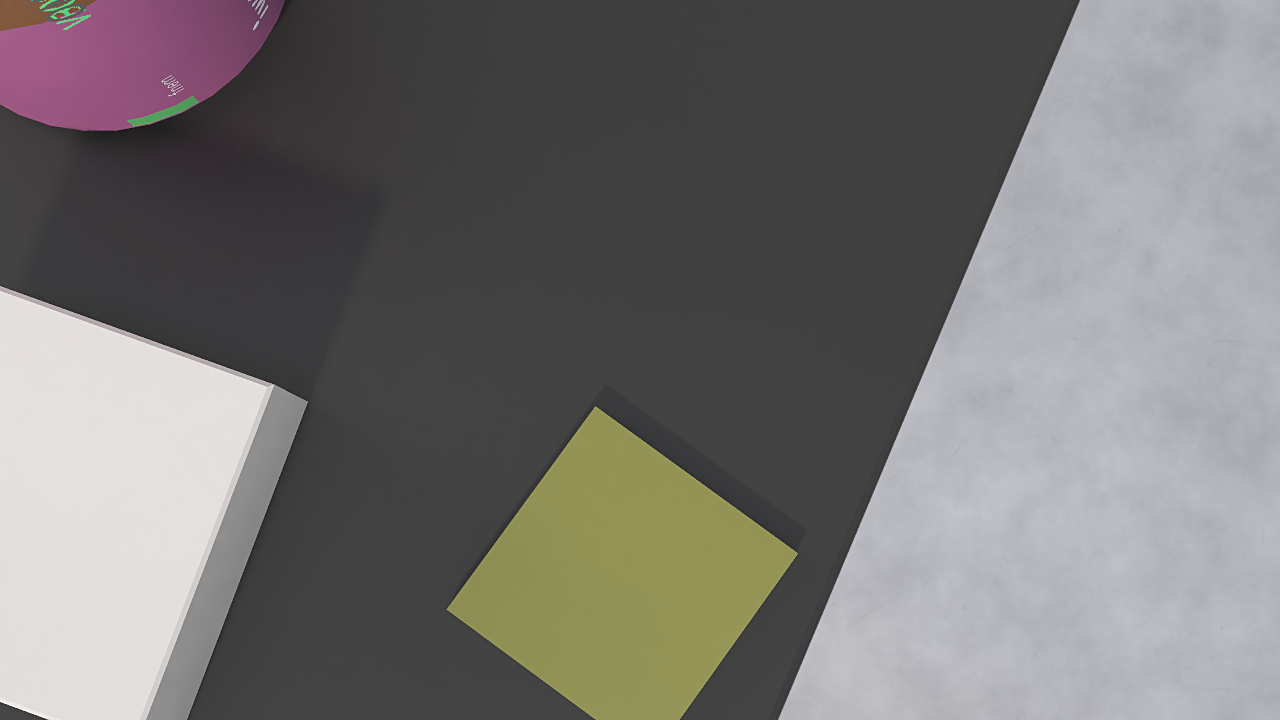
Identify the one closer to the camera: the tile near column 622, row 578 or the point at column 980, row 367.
the tile near column 622, row 578

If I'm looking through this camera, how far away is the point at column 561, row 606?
approx. 33.9 cm

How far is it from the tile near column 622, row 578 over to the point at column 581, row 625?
approx. 1.2 cm

